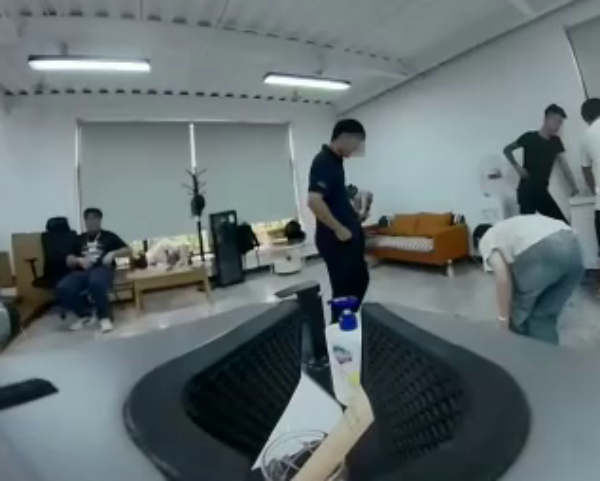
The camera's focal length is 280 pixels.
### Please tell me whether point <76, 93> or point <498, 14> is farther from the camera.
point <76, 93>

### Is point <156, 89> in front of point <271, 266>, as seen from the camera? Write 1 for yes and 0 for no.
1

### I need to know which of point <229, 203> and point <578, 120> is farther from the camera.
point <229, 203>

